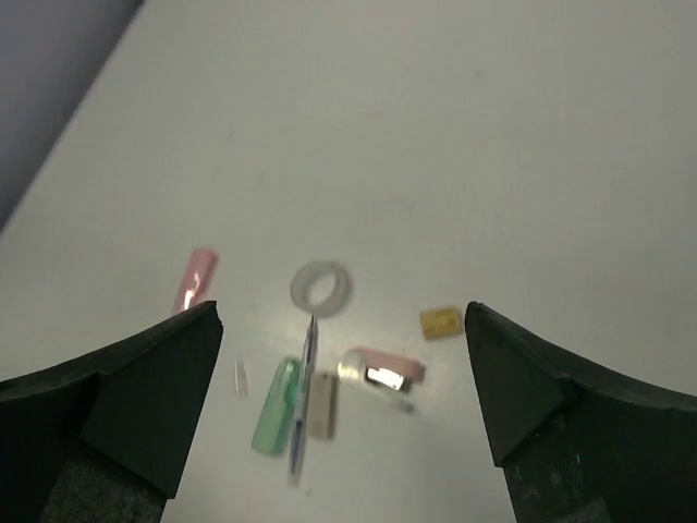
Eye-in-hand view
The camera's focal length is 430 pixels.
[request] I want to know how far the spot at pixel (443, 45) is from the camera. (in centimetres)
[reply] 48.3
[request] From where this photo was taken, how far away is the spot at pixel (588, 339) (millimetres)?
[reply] 335
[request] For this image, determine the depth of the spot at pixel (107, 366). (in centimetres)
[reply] 8.8
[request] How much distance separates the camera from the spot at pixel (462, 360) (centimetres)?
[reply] 35.7
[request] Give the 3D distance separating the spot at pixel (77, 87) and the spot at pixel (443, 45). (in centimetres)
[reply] 58.7
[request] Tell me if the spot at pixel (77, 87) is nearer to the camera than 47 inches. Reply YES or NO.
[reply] YES
